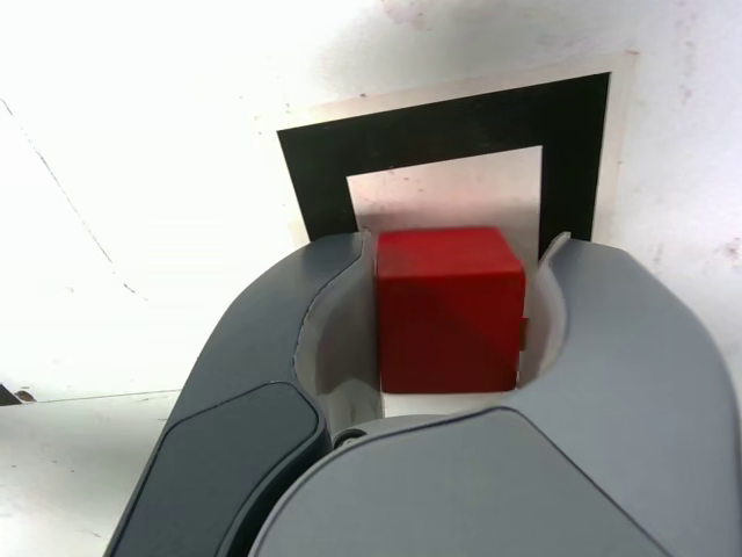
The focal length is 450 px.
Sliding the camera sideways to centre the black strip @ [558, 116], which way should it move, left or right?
right
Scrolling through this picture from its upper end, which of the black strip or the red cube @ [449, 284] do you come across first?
the black strip
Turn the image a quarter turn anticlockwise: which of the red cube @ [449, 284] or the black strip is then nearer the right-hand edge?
the red cube
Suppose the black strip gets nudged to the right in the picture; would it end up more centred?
no
